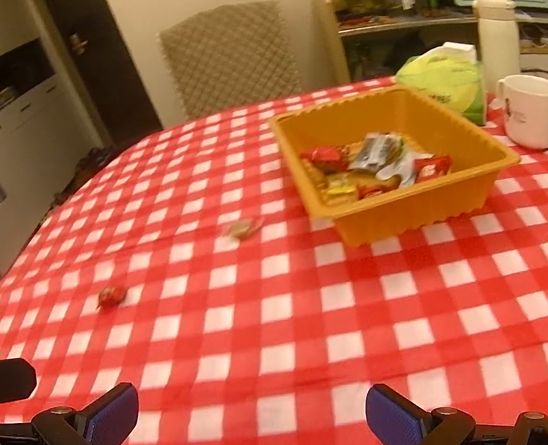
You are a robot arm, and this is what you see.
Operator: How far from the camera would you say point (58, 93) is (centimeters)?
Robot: It's about 282.1 cm away.
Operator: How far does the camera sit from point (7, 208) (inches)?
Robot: Close to 83.3 in.
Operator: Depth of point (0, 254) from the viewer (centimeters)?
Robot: I'd say 198.9 cm.
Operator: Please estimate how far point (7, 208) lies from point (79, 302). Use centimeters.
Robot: 220.2 cm or so.
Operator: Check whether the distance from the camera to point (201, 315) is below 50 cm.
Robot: Yes.
